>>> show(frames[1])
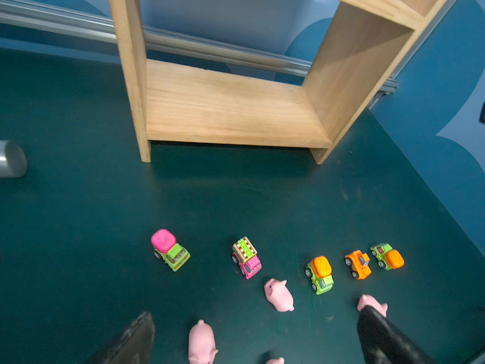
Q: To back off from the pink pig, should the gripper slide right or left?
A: Right.
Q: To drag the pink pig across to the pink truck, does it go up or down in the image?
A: Up.
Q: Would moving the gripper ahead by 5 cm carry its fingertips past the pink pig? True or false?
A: False.
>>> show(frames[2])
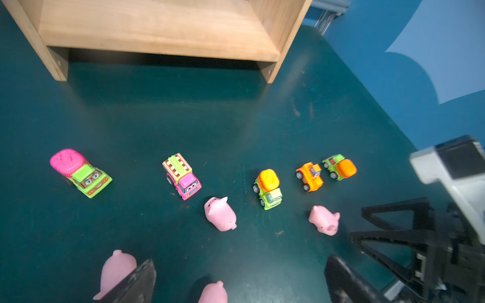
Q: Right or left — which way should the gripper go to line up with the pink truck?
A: Left.
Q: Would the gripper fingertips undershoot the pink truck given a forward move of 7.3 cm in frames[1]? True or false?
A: True.
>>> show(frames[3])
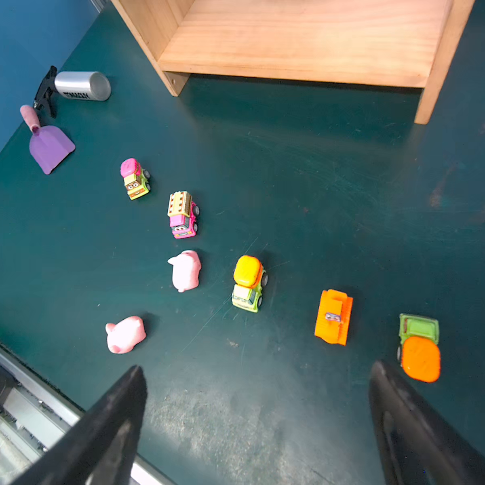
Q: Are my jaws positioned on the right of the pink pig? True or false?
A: True.
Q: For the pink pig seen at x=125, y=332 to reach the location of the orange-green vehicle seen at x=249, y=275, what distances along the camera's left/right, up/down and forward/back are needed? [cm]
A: 14.0 cm to the right, then 6.6 cm up, then 2.9 cm back.
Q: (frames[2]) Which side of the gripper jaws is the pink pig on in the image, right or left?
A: Left.
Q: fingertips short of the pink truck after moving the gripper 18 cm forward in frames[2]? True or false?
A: False.
